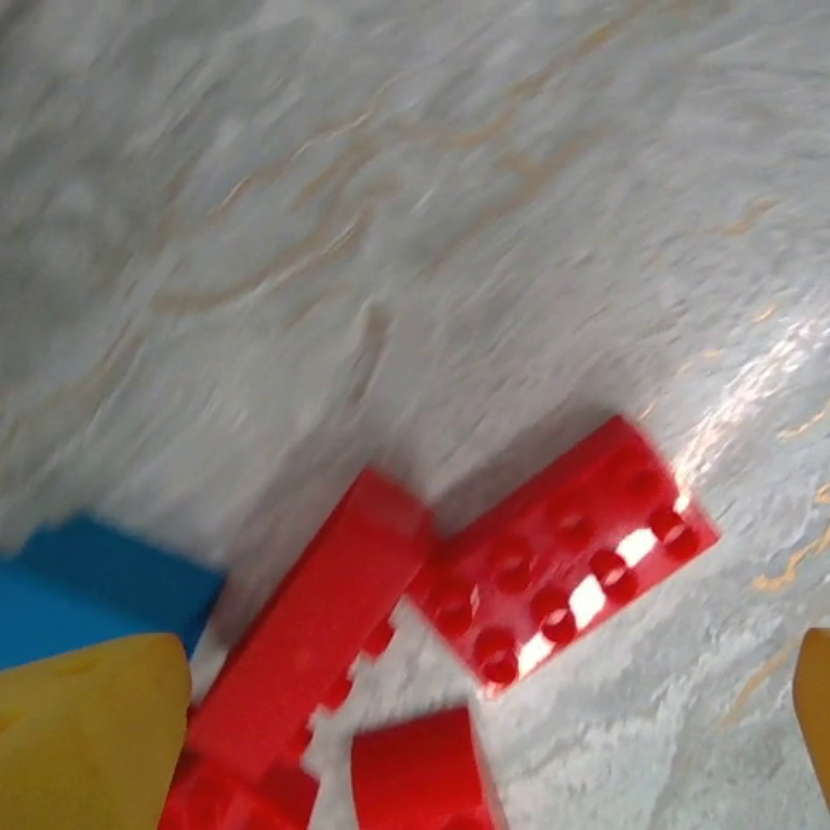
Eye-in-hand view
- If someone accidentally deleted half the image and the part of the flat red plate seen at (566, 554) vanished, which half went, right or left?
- right
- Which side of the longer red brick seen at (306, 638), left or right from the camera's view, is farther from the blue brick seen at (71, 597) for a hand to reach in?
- right
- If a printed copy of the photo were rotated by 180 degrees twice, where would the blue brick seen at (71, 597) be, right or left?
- left
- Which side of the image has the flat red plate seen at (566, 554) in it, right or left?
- right
